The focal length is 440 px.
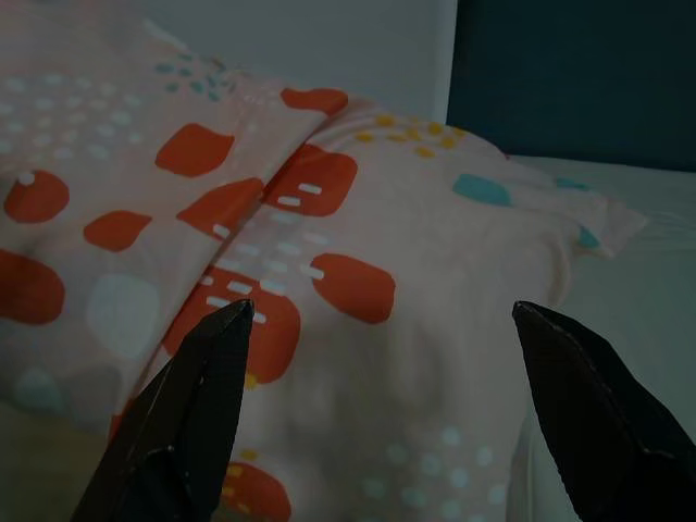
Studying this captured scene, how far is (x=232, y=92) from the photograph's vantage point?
0.40 metres

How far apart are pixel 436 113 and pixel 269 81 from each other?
183 mm

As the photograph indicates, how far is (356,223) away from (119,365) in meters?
0.18

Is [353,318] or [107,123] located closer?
[353,318]

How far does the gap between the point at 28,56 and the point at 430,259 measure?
0.38 meters

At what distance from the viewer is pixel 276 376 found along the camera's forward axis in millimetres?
272

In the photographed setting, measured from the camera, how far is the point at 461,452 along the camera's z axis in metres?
0.27

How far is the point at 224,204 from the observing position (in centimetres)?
29.3

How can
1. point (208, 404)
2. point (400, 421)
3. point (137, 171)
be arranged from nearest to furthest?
point (208, 404) < point (400, 421) < point (137, 171)

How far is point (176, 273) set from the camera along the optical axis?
0.28 m

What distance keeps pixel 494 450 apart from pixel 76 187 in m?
0.34

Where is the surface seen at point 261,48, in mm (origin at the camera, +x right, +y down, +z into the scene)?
(-92, -222, 465)

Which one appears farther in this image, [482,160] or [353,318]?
[482,160]

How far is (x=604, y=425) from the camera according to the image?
0.07m

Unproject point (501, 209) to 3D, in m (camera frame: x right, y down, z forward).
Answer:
(0.115, -0.036, 0.328)

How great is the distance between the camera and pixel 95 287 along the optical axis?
0.28m

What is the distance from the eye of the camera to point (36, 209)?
30.5 cm
